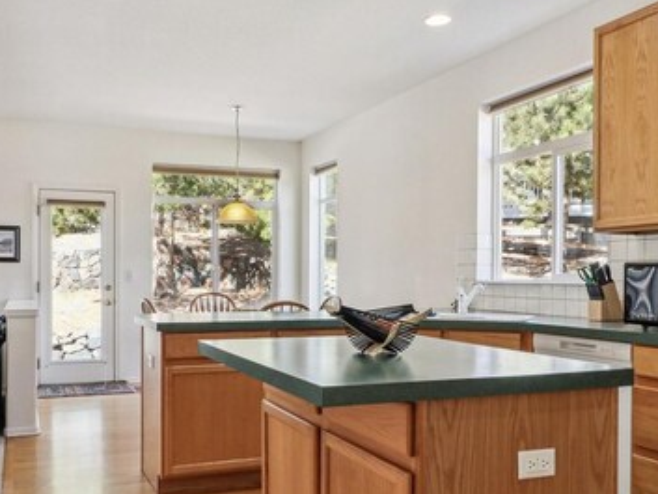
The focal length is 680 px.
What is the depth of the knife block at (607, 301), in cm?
345.3
